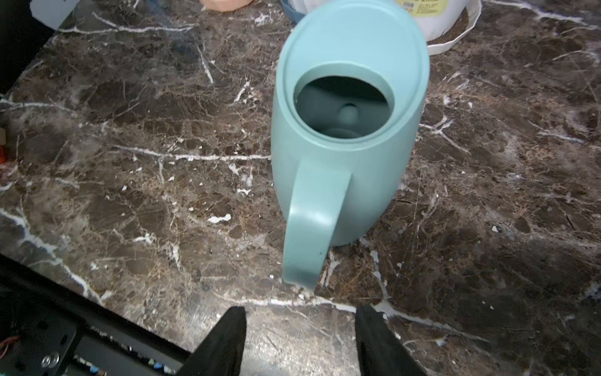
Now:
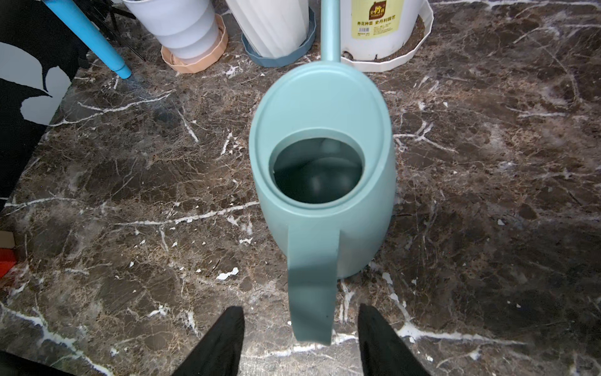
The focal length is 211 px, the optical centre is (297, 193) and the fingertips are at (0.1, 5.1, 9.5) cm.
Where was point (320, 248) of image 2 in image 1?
[328, 186]
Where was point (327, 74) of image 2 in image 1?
[374, 9]
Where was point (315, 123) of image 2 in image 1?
[350, 58]
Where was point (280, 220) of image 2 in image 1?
[293, 150]
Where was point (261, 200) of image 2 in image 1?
[275, 129]
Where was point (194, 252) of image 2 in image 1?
[189, 190]
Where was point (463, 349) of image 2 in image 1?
[431, 335]
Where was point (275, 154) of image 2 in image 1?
[301, 83]
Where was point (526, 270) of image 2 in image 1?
[507, 277]
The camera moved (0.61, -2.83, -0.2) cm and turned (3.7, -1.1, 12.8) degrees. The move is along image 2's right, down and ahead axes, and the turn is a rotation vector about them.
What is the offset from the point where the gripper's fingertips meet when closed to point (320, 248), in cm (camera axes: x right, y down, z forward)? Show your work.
Match in image 1: (328, 186)
Lens distortion: small, but non-square pixels can throw off triangulation
Depth by eye ≈ 11.3 cm
Right of the camera = (x - centre x) × depth / focal length = (320 - 297) × 11.3 / 211 = 1.2 cm
Down from the camera = (y - centre y) × depth / focal length = (248 - 193) × 11.3 / 211 = 2.9 cm
Offset = (right, down, depth) - fingertips = (1.2, 2.9, 11.3) - (0.1, 5.1, 9.5) = (1.1, -2.2, 1.8) cm
Between the fingers? no
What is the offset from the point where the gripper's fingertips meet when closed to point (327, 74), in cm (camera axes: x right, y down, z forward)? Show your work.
Match in image 1: (374, 9)
Lens distortion: small
Corrected for the turn = (374, 9) rotated by (-3.7, 1.1, -12.8) degrees = (335, 19)
Parallax in y = 19 - 74 = -55 px
Pixels from centre = 19 - 193 = -174 px
Depth = (focal length × move down - pixels from centre × move ahead) / parallax = (211 × (-2.83) - (-174) × (-0.2)) / (-55) = (-597.13 - 34.8) / (-55) = -631.93 / (-55) = 11.5 cm
Right of the camera ≈ 1.6 cm
Down from the camera ≈ -6.1 cm
Offset = (right, down, depth) - fingertips = (1.6, -6.1, 11.5) - (0.1, 5.1, 9.5) = (1.5, -11.2, 2.0) cm
Between the fingers? no
